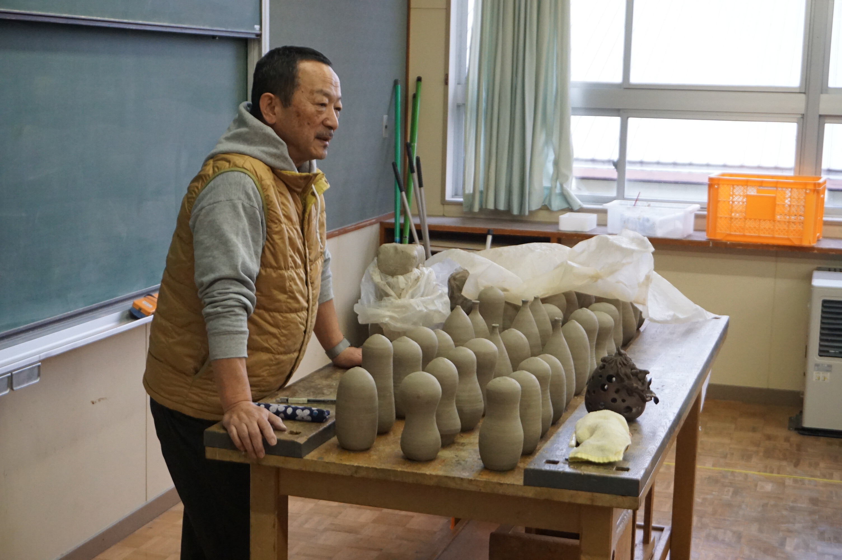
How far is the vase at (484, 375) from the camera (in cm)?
297.9
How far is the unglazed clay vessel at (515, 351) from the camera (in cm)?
324.7
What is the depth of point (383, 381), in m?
2.752
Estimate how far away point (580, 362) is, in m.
3.132
